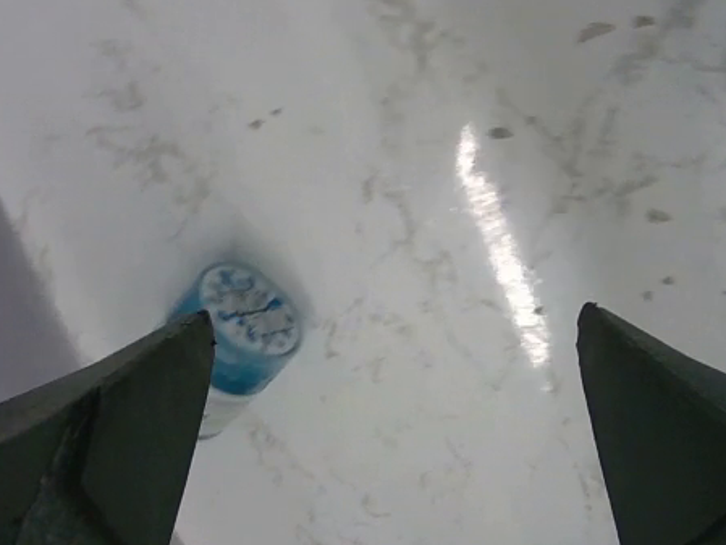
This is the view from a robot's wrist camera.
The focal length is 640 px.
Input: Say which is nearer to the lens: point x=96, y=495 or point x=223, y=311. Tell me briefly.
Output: Point x=96, y=495, by the look of it.
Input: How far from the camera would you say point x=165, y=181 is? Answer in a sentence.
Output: It's 0.355 m away.
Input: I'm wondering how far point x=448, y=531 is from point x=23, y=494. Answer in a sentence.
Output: My estimate is 0.347 m.
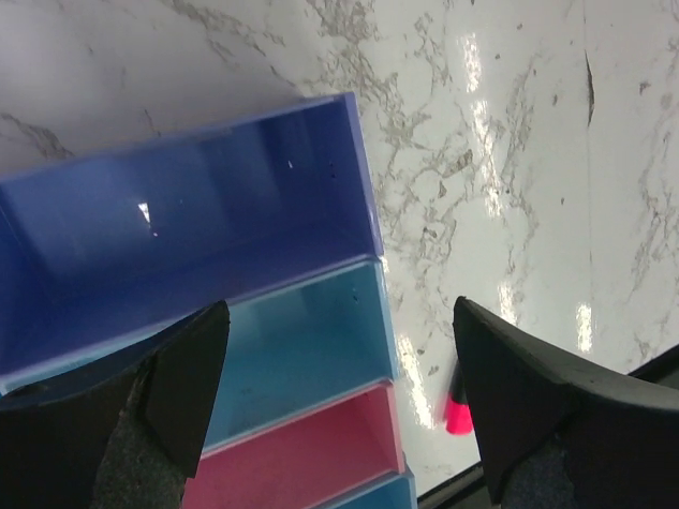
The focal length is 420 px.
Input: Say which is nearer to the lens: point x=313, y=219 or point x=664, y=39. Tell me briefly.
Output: Point x=313, y=219, by the look of it.
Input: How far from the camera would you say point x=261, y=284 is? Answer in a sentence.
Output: It's 0.195 m away.
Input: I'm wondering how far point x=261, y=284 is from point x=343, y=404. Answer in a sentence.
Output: My estimate is 0.154 m.
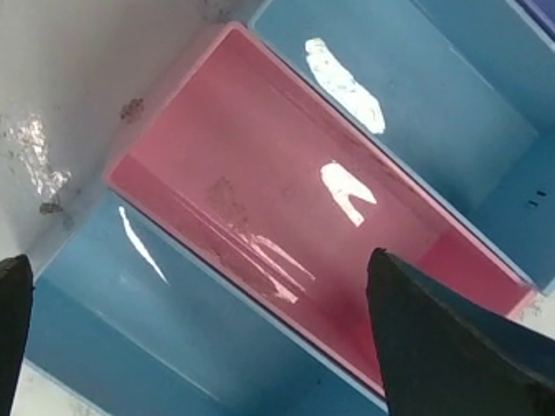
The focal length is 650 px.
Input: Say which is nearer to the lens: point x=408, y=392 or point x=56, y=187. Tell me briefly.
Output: Point x=408, y=392, by the look of it.
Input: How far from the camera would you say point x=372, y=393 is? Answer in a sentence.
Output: It's 0.274 m away.
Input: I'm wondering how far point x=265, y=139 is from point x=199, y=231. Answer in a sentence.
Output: My estimate is 0.055 m.
